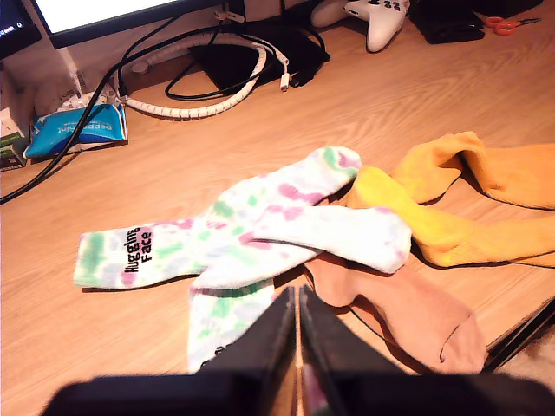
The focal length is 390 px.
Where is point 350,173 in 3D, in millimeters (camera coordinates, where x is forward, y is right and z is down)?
(404, 69, -40)

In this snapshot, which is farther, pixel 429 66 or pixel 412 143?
pixel 429 66

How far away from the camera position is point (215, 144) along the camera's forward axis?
49.3cm

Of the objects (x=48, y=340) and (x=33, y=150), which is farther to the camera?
(x=33, y=150)

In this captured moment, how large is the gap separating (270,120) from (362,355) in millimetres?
463

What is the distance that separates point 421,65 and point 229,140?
1.027 feet

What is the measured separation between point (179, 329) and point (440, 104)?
424 millimetres

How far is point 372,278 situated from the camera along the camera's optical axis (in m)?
0.329

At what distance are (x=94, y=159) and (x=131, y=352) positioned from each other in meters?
0.267

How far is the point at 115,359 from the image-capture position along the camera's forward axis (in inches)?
12.55

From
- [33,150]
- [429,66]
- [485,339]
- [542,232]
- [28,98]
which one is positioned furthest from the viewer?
[429,66]

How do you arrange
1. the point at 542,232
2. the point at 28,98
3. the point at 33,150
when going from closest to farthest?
the point at 542,232, the point at 33,150, the point at 28,98

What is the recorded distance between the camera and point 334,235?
327 mm

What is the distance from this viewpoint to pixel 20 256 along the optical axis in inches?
15.45

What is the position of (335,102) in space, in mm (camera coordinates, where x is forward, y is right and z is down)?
(537, 71, -151)

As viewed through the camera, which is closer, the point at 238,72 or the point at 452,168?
the point at 452,168

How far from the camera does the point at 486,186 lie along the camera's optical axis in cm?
40.4

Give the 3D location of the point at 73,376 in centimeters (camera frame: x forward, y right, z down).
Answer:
(31.1, -16.6, 12.9)

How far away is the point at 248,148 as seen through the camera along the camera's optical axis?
483mm

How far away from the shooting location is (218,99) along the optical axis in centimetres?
55.7

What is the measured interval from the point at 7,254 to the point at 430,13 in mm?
677

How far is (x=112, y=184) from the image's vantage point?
0.455m

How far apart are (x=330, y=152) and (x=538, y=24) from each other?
500 millimetres
